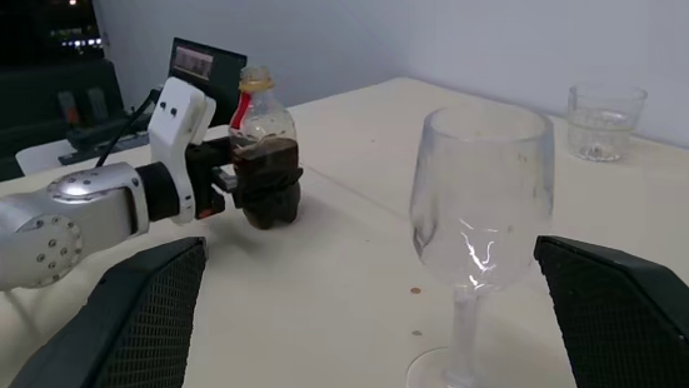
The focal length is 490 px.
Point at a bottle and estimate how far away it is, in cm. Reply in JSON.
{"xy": [265, 145], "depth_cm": 43.7}
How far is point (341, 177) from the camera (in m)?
0.569
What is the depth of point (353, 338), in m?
0.353
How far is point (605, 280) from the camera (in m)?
0.078
